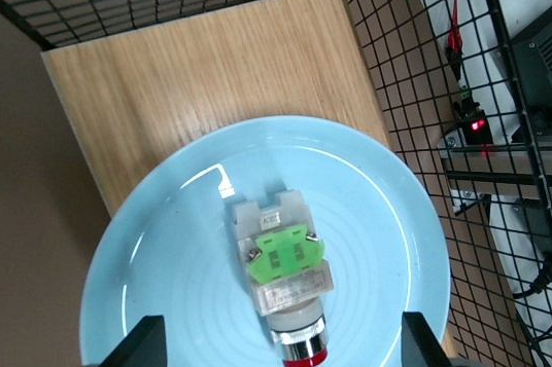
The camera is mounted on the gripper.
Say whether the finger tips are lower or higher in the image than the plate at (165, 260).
lower
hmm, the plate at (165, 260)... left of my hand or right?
left
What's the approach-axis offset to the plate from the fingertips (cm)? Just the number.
2.5
